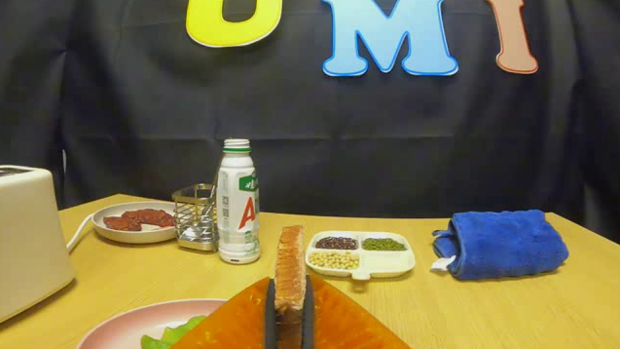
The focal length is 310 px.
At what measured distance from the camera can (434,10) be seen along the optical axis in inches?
25.23

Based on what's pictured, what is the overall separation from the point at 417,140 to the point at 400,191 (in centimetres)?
14.2

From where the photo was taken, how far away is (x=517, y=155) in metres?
0.686

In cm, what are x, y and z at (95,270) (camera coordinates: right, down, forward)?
(-28.5, 15.9, 33.2)

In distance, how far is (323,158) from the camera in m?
0.728

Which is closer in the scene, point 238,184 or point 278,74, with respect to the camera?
point 238,184

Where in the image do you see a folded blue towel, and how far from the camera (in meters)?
(499, 242), 0.348 meters

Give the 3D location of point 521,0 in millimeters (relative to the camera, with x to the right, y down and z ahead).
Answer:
(625, -543, 598)

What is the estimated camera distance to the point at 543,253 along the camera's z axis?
31.5 centimetres

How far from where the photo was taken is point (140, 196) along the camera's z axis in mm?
772

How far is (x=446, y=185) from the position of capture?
71.5 centimetres

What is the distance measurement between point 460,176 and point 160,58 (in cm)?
84.4

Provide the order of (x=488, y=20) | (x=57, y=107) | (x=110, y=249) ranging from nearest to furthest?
(x=110, y=249), (x=488, y=20), (x=57, y=107)

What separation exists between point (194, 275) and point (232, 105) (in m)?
0.488

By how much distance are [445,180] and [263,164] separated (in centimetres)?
44.3

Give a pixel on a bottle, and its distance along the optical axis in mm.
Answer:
(237, 202), 410 mm

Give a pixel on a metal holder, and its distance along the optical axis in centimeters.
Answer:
[194,217], 45.5 centimeters

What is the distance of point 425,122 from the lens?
69.4 centimetres

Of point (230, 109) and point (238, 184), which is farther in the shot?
point (230, 109)

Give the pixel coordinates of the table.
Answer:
(537, 317)

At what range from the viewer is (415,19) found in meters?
0.651
